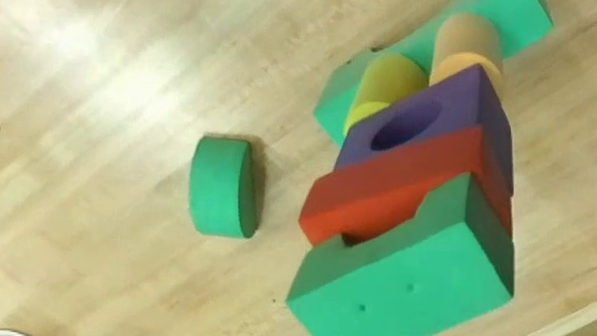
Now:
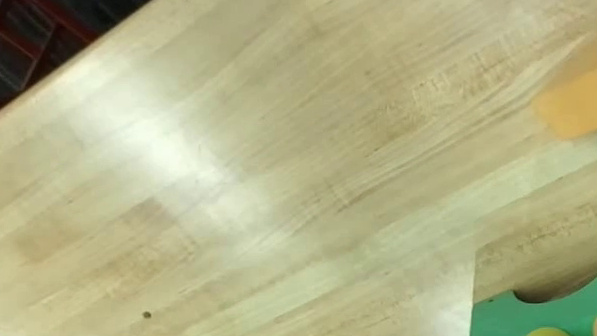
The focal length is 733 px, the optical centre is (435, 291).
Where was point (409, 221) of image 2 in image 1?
out of view
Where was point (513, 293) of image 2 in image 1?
[370, 49]
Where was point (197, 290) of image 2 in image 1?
[40, 89]
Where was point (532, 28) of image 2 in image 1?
out of view
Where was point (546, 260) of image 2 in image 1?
[400, 5]
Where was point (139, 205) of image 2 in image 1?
out of view
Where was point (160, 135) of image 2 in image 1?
out of view
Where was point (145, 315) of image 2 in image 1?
out of view
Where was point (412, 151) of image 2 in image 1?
out of view
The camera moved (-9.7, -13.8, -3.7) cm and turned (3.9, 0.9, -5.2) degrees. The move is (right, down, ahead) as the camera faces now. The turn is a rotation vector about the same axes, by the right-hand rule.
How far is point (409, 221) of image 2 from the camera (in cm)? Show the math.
Same point in image 1: out of view, so can't triangulate
Depth ≈ 53.6 cm
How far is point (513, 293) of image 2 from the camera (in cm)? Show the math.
Same point in image 1: (370, 49)
Lens distortion: small
Corrected for the turn = (370, 49) rotated by (-3.9, -0.9, 5.2) degrees = (379, 98)
Shift in y = 98 − 293 = -195 px
Pixels from centre = 98 − 291 = -193 px
Depth = (focal length × move down − pixels from centre × move ahead) ÷ shift = (733 × (-13.8) − (-193) × (-3.7)) ÷ (-195) = (-10115.4 − 714.1) ÷ (-195) = -10829.5 ÷ (-195) = 55.5 cm
